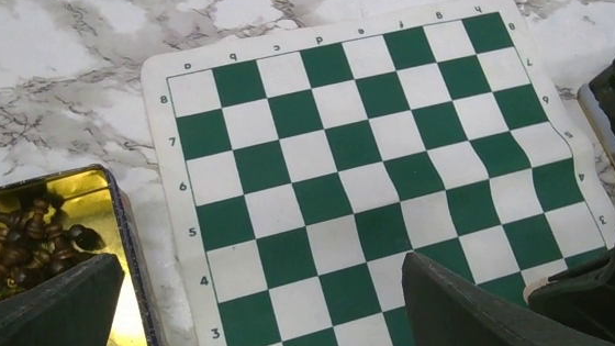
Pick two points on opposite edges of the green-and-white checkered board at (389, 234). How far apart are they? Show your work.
Real span ≈ 33.1 cm
Endpoints: (184, 277), (602, 191)
Span in the image = √((602 - 184)² + (277 - 191)²) = 427 px
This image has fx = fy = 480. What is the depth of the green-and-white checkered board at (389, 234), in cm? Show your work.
Depth = focal length × real span / span in the image = 480 × 33.1 / 427 = 37.2 cm
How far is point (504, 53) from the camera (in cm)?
40.8
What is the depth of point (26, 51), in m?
0.382
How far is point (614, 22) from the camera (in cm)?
42.7
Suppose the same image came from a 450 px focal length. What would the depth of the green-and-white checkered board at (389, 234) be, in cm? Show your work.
Depth = focal length × real span / span in the image = 450 × 33.1 / 427 = 34.9 cm
